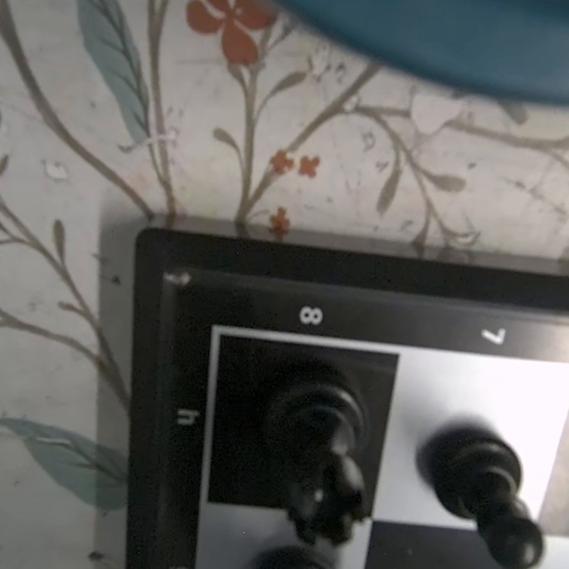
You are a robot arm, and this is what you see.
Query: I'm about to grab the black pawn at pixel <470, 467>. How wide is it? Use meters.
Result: My estimate is 0.012 meters.
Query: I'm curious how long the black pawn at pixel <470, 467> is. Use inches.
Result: 1.0 inches, roughly.
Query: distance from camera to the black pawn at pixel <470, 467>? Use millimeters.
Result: The camera is 98 millimeters from the black pawn at pixel <470, 467>.
